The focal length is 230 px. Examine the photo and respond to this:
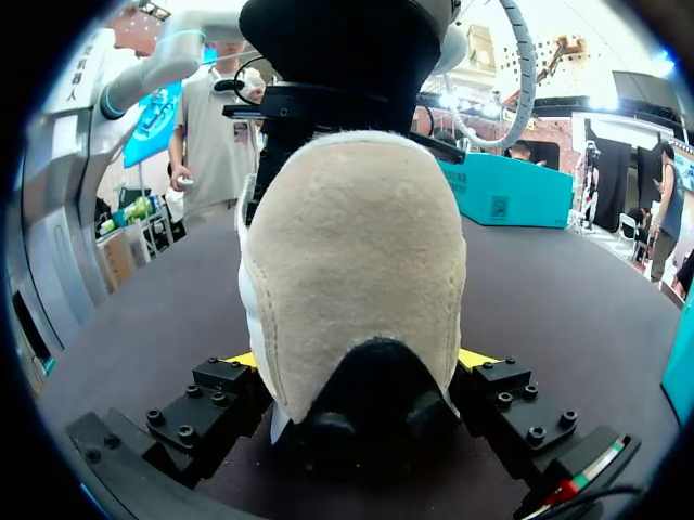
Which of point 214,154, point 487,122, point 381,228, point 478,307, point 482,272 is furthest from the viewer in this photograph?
point 487,122

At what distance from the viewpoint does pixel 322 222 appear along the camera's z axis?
2.18 inches

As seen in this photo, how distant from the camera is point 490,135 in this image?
4.812m

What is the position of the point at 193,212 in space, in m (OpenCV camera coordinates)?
(-0.687, -0.219, 0.723)

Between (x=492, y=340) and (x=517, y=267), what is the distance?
0.151 metres

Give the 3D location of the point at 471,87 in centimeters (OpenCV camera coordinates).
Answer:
(307.6, -509.8, 441.9)

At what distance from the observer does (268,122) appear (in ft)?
0.344

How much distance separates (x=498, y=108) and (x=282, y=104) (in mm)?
7042

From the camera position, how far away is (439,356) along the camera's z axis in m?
0.063

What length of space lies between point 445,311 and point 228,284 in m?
0.236

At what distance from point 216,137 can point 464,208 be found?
936 mm

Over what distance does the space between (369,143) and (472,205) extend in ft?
1.432

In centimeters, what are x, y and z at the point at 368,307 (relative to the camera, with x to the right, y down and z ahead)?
(0.1, 1.0, 5.7)

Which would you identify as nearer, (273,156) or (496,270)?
(273,156)

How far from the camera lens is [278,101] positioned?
93mm

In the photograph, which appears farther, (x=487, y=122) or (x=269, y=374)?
(x=487, y=122)

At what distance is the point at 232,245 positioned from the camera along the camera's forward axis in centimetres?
33.2

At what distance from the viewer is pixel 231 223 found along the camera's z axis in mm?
463

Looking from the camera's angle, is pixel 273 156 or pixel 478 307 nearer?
pixel 273 156

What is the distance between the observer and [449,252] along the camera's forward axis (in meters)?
0.062

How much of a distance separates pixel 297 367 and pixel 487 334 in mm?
145

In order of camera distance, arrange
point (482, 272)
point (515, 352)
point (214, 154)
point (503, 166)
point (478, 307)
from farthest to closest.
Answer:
1. point (214, 154)
2. point (503, 166)
3. point (482, 272)
4. point (478, 307)
5. point (515, 352)

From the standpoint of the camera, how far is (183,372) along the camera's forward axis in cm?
11.2
